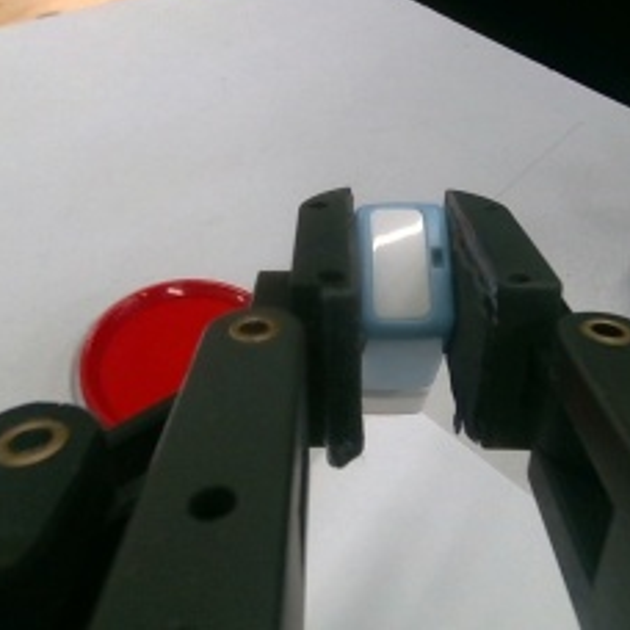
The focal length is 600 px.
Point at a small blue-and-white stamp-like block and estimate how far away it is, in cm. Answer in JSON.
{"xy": [407, 285], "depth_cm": 10.3}
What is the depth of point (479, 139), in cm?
38.6
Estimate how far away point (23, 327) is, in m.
0.222
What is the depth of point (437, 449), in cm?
22.3
